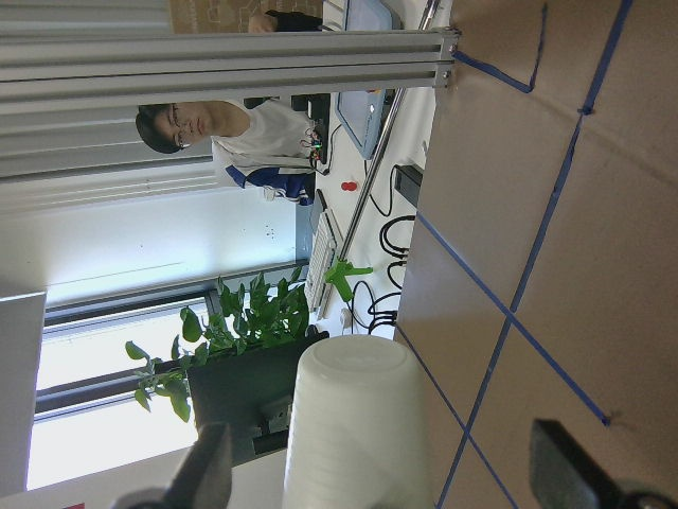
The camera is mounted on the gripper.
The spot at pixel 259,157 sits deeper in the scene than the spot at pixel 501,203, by 1118 mm.
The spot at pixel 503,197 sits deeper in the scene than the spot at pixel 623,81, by 165 mm.
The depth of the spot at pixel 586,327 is 484 mm.
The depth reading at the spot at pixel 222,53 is 500 mm.
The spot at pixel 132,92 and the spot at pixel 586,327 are 504 mm apart.
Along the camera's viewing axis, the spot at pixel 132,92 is 488 mm out.
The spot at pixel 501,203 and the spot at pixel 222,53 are 346 mm apart.
